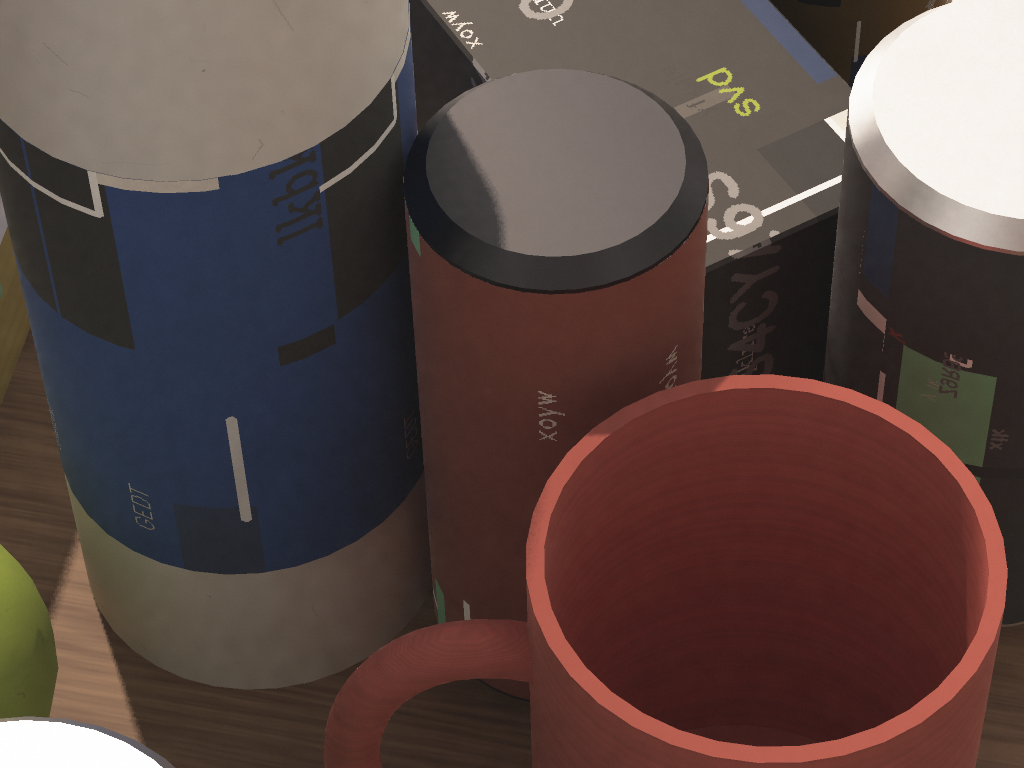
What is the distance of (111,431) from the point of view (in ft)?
1.789

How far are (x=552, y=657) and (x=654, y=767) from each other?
0.95 inches

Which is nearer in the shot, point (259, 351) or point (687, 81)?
point (259, 351)

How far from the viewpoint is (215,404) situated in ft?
1.740

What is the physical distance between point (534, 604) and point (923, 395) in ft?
0.359

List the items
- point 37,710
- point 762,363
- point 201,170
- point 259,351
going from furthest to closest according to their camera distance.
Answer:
point 762,363
point 37,710
point 259,351
point 201,170

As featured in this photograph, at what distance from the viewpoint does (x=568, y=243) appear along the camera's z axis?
1.629 ft

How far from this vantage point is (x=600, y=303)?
1.638 feet

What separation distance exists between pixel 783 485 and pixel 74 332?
0.130 metres

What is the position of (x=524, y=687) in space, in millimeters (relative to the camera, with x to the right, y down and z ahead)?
(2, 61, 589)

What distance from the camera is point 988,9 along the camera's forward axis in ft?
1.797

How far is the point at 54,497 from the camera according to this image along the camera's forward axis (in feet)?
2.080

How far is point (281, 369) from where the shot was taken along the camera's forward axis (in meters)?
0.527

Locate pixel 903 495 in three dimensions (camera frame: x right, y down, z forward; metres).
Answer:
(0.068, 0.019, 0.512)

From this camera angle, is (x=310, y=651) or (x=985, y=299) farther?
(x=310, y=651)

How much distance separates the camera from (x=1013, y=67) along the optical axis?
53.8cm

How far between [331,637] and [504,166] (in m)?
0.128
